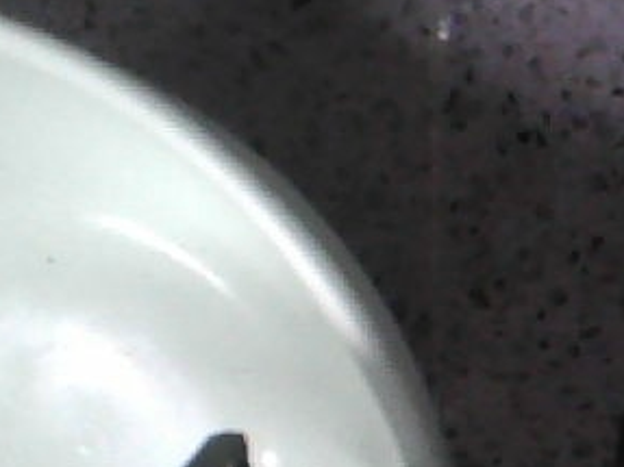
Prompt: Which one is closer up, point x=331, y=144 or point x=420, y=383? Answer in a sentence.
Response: From the camera's viewpoint, the closer of point x=331, y=144 and point x=420, y=383 is point x=420, y=383.

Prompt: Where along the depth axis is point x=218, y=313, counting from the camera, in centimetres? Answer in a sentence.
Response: As far as I can tell, point x=218, y=313 is 15.9 centimetres from the camera.

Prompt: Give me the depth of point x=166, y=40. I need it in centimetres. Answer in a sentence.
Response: In camera coordinates, point x=166, y=40 has a depth of 15.9 centimetres.

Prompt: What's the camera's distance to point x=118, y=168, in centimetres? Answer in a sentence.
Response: The range from the camera to point x=118, y=168 is 14.7 centimetres.

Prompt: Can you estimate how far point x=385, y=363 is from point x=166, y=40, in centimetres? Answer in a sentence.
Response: The direct distance between point x=166, y=40 and point x=385, y=363 works out to 7.8 centimetres.

